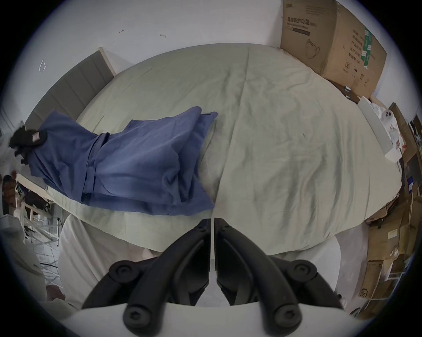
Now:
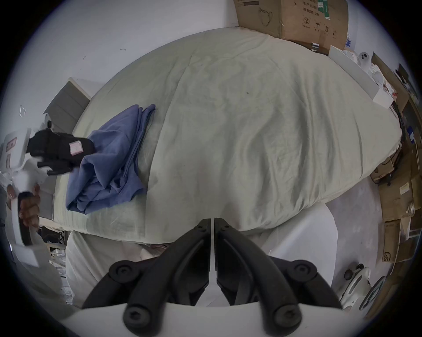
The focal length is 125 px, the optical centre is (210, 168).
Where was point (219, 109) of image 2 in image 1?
[284, 145]
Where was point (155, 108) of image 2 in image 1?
[217, 117]
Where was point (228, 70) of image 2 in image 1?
[286, 103]
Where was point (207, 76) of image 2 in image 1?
[268, 103]
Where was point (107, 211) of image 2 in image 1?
[142, 217]
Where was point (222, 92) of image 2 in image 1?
[285, 128]
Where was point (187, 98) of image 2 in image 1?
[253, 120]
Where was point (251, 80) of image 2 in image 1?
[306, 122]
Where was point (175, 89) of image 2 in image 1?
[237, 104]
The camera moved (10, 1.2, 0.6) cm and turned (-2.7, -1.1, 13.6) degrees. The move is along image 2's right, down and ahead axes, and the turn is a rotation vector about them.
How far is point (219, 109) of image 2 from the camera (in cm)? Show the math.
Same point in image 1: (284, 145)
Lens distortion: too large to triangulate
Depth ≈ 17.2 cm
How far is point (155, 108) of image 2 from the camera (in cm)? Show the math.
Same point in image 1: (217, 117)
Lens distortion: too large to triangulate
Depth ≈ 21.4 cm
